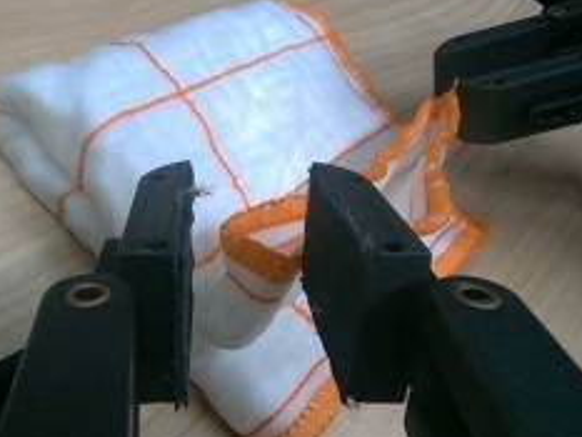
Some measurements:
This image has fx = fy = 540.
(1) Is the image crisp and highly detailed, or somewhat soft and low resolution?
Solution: Somewhat soft and low resolution
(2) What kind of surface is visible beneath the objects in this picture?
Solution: A light wood-grain surface
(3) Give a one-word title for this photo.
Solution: Folding
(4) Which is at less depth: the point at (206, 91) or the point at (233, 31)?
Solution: point at (206, 91)
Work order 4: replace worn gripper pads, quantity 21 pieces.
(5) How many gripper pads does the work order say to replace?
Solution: The work order says to replace 21 pieces.
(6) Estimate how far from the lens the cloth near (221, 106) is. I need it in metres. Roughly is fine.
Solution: 0.17
